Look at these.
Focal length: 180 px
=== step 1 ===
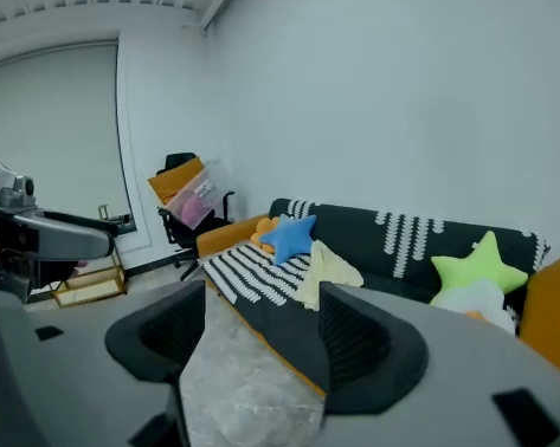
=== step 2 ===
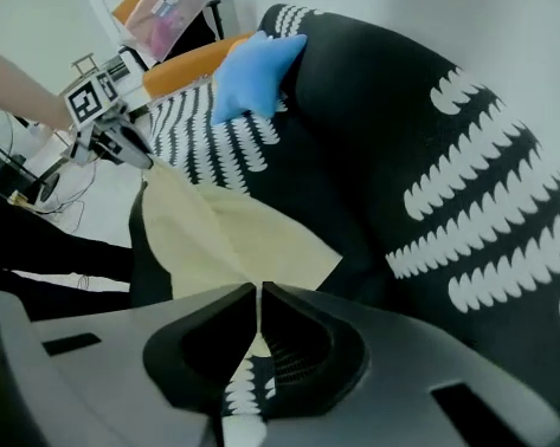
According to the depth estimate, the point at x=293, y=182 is three hundred ninety millimetres from the camera.
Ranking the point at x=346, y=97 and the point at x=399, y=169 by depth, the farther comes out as the point at x=346, y=97.
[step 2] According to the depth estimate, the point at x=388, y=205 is two hundred sixty-eight millimetres from the camera.
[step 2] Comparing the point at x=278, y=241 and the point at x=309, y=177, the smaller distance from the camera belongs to the point at x=278, y=241.
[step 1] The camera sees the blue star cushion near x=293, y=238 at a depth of one thousand millimetres.
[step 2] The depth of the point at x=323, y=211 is three hundred sixty-three millimetres.
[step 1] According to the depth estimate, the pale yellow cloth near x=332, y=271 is eight hundred fifty-one millimetres from the camera.
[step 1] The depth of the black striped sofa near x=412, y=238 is seven hundred two millimetres.
